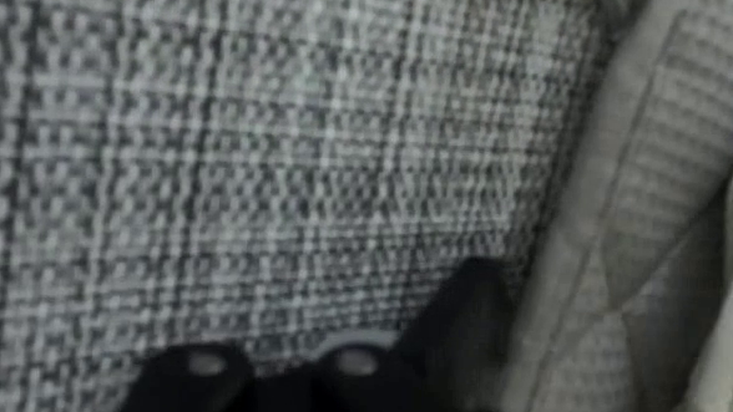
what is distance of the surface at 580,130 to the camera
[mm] That's 172 mm.
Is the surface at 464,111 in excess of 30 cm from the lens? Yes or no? No.
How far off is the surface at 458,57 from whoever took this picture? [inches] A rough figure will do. Approximately 6 in.
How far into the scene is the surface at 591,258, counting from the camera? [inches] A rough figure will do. About 7 in from the camera.
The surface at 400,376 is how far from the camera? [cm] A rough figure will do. 12 cm.
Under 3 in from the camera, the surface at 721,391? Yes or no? No.
